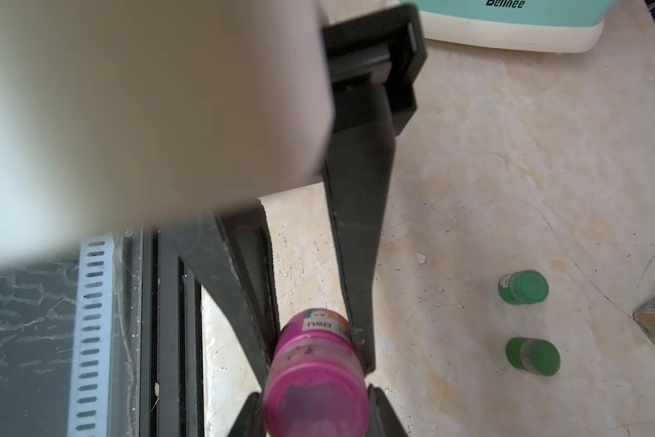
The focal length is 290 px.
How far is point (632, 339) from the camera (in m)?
0.332
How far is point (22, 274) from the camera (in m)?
0.317
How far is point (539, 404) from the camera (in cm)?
31.1
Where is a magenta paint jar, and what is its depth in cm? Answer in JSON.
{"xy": [317, 405], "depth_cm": 8.7}
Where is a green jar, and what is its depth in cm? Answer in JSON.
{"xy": [524, 285], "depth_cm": 30.5}
